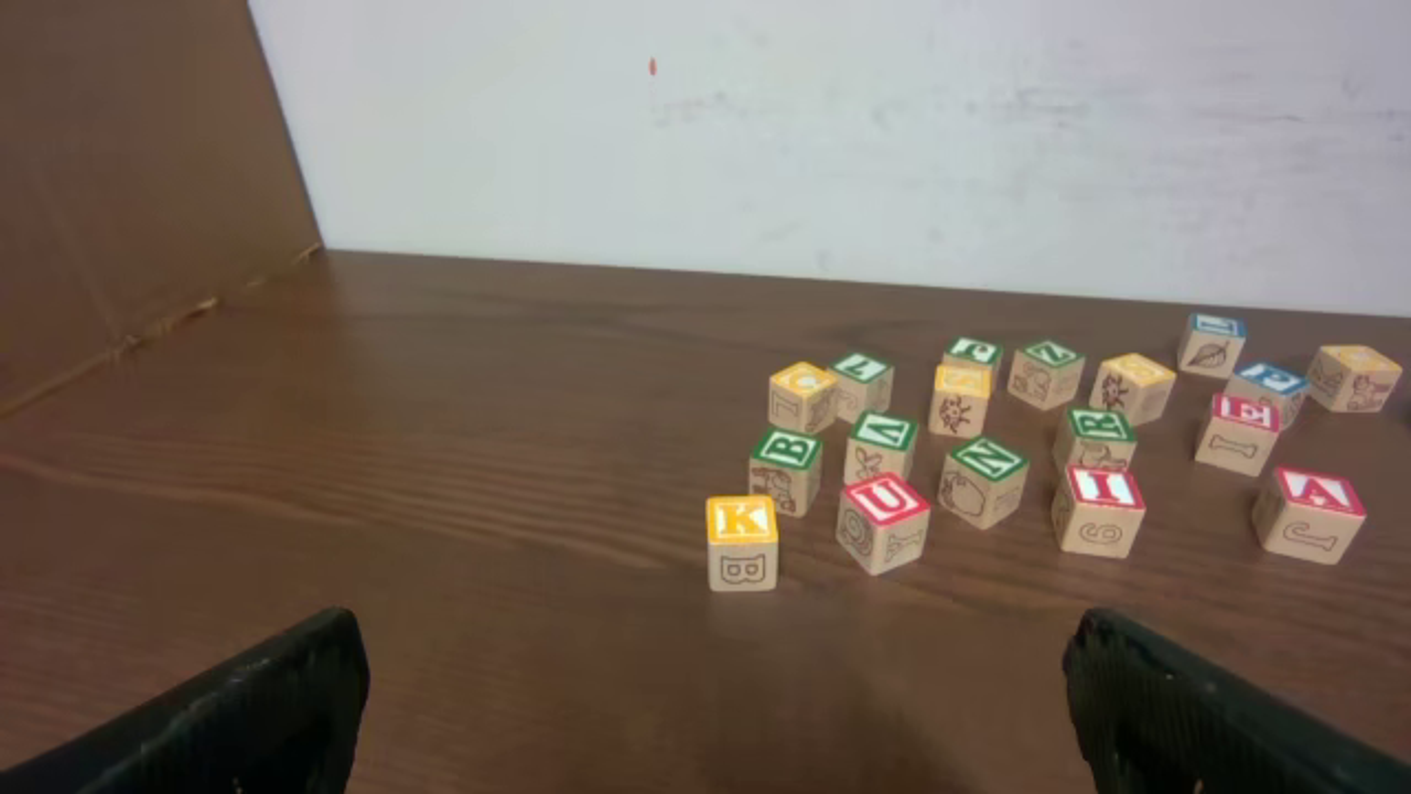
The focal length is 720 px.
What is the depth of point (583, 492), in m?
0.380
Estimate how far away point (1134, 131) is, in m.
0.512
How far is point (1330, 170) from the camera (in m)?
0.499
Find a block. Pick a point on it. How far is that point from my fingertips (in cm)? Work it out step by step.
Where the fingertips would meet: pixel (704, 652), depth ≈ 9.5 cm
Block: pixel (885, 510), depth ≈ 31.9 cm
Ahead = object depth - fingertip depth = 31.9 - 9.5 = 22.4 cm
Right of the fingertips ≈ 7.8 cm
Down from the fingertips ≈ 1.6 cm
Straight-line distance = sqrt(ahead^2 + right^2 + down^2) = sqrt(22.4^2 + 7.8^2 + 1.6^2) = 23.8 cm
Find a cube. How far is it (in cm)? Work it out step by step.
Position in the image: (741, 530)
Edge pixels: (741, 497), (741, 589)
Apparent span = 589 - 497 = 92 px
Physical span ≈ 4.1 cm
Distance = focal length * physical span / apparent span = 720 * 4.1 / 92 = 32.1 cm
